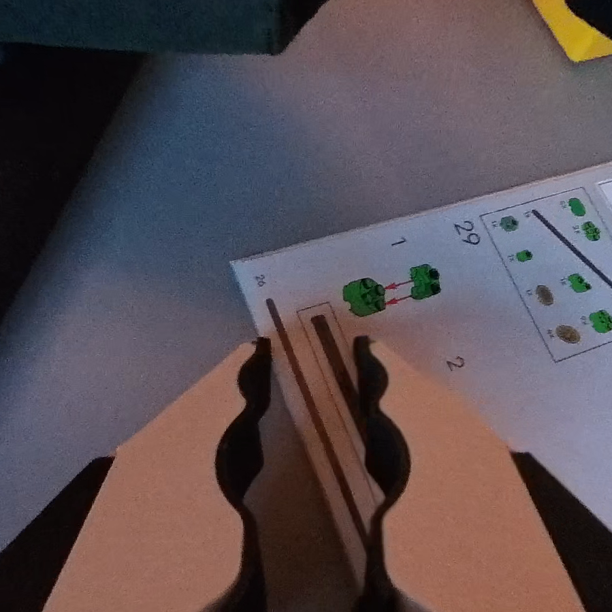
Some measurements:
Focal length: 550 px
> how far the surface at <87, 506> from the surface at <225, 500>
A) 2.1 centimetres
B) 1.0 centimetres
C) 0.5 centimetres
A
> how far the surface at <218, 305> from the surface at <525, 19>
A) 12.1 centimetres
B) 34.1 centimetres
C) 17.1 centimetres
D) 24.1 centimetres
C
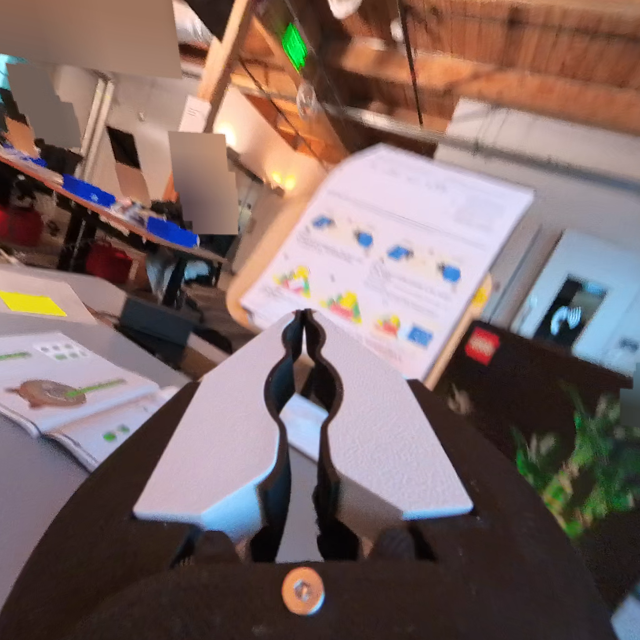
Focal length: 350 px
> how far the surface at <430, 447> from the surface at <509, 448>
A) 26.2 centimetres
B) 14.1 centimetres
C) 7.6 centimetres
A
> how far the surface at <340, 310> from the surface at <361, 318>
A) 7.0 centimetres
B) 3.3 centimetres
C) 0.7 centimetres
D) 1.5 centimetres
B
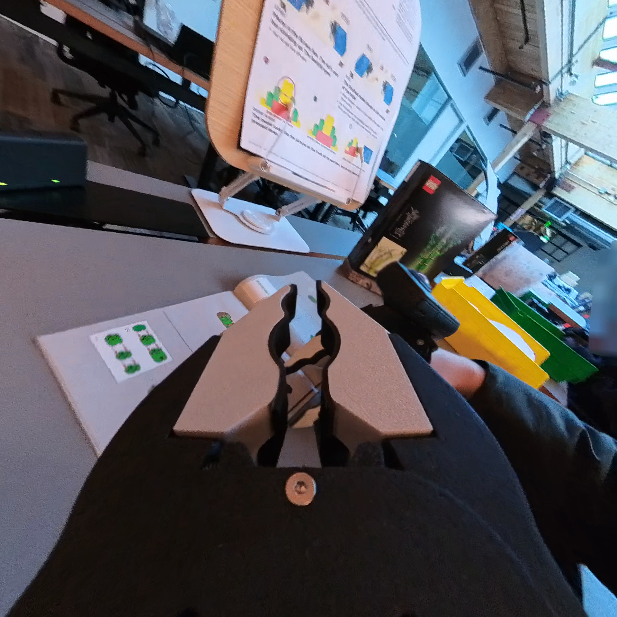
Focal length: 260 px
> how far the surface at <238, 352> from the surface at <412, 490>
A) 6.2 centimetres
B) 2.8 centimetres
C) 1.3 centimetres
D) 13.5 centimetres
A
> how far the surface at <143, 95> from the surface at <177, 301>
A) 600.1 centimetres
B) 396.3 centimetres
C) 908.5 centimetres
B
